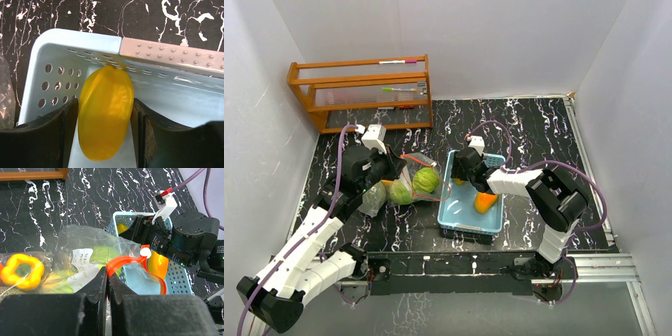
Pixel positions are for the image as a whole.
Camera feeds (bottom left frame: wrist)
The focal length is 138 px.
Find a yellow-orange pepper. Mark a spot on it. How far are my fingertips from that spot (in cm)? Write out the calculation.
Where the fingertips would meet: at (107, 270), depth ~ 14.9 cm
Yellow-orange pepper: at (22, 270), depth ~ 26.1 cm
Forward = object depth - fingertip depth = 26.1 - 14.9 = 11.2 cm
Right of the fingertips ~ -16.5 cm
Down from the fingertips ~ 1.5 cm
Total distance = sqrt(forward**2 + right**2 + down**2) = sqrt(11.2**2 + (-16.5)**2 + 1.5**2) = 20.0 cm
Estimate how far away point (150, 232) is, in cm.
30.8
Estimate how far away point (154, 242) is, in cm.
30.9
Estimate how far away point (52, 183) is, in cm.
41.8
